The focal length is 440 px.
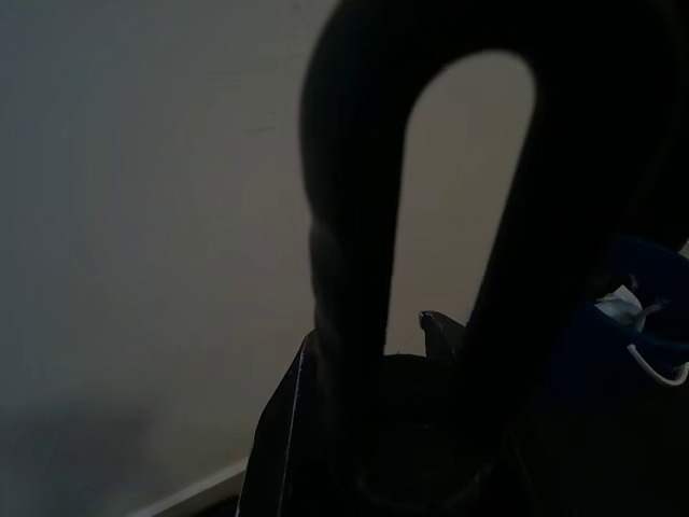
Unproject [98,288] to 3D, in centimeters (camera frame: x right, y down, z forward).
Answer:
(-21.0, 2.9, 37.0)

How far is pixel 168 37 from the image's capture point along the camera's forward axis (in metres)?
0.29

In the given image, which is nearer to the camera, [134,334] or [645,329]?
[134,334]

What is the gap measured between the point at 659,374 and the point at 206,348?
0.71m

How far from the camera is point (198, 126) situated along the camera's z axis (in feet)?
1.10

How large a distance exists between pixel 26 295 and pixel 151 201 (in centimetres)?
12.3

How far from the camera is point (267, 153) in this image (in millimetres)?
373

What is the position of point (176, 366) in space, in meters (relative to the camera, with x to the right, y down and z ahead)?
(-0.178, 0.119, 0.459)

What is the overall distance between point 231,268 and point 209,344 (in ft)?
0.32

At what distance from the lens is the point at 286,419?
6.9cm

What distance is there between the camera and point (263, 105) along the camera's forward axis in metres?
0.35

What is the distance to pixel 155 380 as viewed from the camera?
1.500ft

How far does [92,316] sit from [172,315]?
0.07m

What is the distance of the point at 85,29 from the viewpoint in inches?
10.57

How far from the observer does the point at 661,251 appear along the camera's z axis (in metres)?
0.81

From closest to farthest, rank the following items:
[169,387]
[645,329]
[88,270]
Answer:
[88,270] → [169,387] → [645,329]

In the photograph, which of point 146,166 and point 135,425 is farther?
point 135,425

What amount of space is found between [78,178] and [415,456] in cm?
33.5

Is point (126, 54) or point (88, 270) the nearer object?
point (126, 54)

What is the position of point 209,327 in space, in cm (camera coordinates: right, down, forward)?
(-14.0, 7.6, 45.1)

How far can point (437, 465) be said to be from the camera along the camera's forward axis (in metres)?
0.06

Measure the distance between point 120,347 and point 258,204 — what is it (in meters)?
0.19

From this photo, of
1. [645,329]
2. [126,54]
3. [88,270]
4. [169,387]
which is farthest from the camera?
[645,329]
